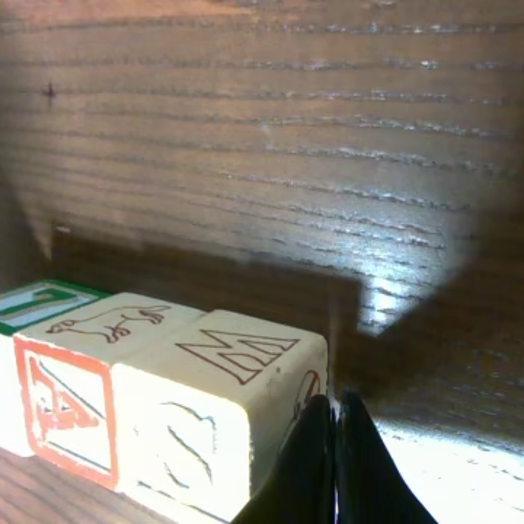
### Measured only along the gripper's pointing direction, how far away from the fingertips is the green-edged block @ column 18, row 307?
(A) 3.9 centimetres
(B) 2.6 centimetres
B

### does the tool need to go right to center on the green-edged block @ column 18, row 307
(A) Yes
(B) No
B

